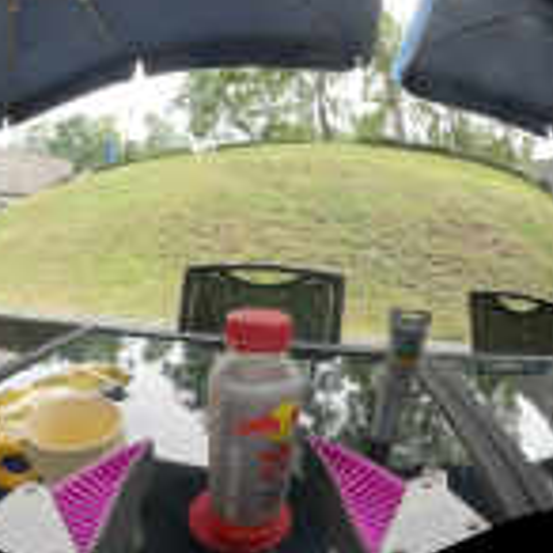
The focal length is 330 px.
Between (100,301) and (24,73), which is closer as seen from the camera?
(24,73)

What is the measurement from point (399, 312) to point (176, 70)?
1.817 metres

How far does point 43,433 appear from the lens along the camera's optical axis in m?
0.215

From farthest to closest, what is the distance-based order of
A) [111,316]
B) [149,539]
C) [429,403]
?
1. [111,316]
2. [429,403]
3. [149,539]

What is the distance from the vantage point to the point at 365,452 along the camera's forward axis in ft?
1.101

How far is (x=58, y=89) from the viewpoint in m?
1.604

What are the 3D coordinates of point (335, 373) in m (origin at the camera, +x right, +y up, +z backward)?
(0.110, -0.169, -0.574)

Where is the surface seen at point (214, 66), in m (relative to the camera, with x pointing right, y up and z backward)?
(-0.279, 1.155, -1.510)

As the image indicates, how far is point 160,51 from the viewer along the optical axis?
4.951 feet

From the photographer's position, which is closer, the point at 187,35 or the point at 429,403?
the point at 429,403

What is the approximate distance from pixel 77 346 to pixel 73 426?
426mm

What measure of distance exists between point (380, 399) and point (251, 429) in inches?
9.20

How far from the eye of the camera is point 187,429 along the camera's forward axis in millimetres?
357

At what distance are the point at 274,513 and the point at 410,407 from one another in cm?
32.3

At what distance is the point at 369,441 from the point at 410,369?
0.104 m

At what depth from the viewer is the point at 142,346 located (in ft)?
2.100

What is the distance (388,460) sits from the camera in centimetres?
31.8

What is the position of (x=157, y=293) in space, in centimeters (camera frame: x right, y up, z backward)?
(-112.1, -14.8, -299.3)

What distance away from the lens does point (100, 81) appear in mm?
1581

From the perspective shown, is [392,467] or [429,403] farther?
[429,403]

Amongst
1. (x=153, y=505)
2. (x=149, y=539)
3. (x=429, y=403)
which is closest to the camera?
(x=149, y=539)

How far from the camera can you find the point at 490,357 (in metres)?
0.662

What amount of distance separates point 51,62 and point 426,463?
2464 mm
